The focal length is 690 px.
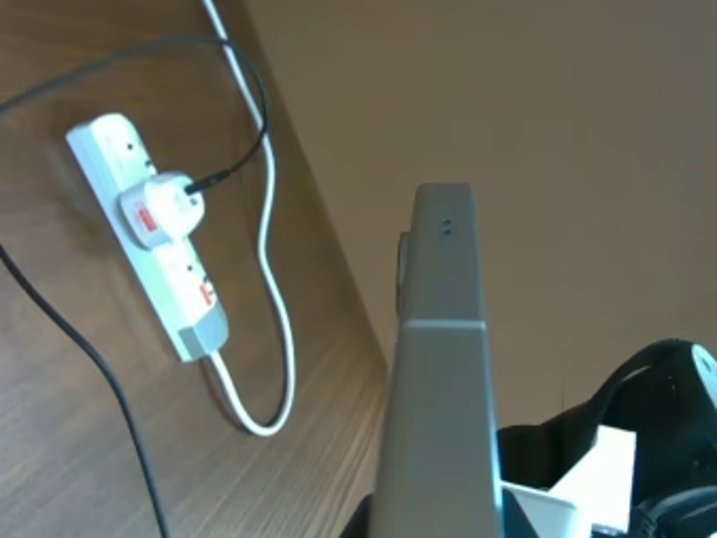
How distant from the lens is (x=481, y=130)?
0.889 m

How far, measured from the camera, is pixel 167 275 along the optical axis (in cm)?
56.3

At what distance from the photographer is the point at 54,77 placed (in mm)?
546

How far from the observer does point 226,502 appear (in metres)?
0.581

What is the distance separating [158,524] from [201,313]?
167 mm

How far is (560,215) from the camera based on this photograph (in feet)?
2.913

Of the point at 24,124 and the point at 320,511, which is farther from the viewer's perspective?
the point at 320,511

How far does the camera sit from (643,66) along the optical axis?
80.5cm

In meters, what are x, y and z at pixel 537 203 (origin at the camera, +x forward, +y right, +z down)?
(0.891, 0.236, -0.087)

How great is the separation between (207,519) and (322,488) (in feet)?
0.658

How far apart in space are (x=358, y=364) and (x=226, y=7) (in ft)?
1.558

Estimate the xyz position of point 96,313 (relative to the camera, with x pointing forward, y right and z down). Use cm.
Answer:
(51.3, -18.4, 3.2)

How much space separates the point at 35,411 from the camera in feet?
1.444

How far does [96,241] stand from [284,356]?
0.862ft

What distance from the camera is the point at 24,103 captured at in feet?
1.679

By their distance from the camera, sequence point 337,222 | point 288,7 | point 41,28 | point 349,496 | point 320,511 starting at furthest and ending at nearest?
point 337,222
point 288,7
point 349,496
point 320,511
point 41,28

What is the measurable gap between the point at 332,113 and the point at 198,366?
1.508 ft

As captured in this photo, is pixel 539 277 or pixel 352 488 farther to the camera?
pixel 539 277

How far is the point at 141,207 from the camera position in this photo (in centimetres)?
52.7

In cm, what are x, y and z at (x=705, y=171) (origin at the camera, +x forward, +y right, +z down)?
(81.9, 43.2, -12.2)

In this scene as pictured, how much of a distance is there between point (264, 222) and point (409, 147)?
249 mm

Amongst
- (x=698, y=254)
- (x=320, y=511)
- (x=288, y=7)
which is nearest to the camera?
(x=320, y=511)

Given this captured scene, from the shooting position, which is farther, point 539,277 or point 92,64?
point 539,277
